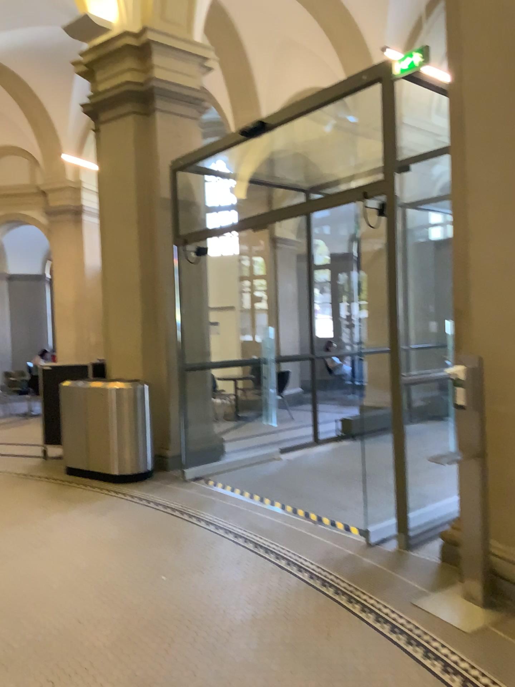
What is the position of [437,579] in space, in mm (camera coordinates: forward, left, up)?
(3410, -1079, -1453)

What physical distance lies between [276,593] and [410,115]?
10.4 ft

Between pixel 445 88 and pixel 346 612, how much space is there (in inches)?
127

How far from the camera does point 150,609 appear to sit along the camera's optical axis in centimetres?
319

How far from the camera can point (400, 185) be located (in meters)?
3.80

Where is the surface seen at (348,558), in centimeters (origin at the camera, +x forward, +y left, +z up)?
(382, -62, -148)

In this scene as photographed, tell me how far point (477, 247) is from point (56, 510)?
3943mm

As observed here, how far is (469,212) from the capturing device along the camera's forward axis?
330cm

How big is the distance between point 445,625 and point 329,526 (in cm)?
160

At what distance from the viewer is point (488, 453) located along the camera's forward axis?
3031 mm

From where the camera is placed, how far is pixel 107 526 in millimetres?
4535

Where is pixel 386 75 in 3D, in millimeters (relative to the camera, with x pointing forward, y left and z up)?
(3826, -870, 1745)

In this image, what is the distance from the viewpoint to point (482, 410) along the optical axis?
10.0 ft

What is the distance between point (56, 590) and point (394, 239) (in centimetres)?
307

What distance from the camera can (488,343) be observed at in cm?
325

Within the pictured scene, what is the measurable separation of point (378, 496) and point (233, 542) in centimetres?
148

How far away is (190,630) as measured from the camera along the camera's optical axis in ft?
9.66

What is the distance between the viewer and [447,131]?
3.59 m
